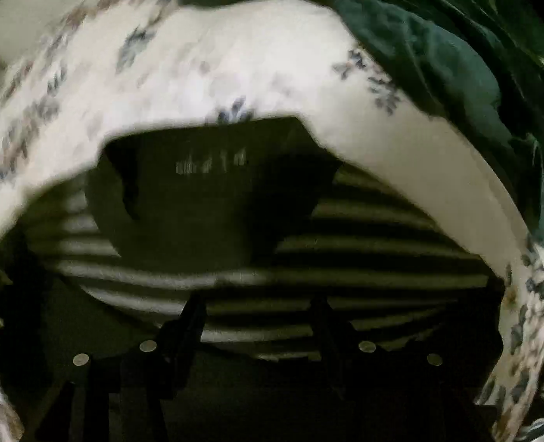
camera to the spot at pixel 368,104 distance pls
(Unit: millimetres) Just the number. 152
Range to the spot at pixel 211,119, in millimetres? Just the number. 156
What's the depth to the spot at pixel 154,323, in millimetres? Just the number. 132
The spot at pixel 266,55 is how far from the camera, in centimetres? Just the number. 17.1
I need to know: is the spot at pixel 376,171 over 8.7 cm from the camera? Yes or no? yes
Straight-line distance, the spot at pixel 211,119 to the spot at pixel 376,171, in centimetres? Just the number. 11.5
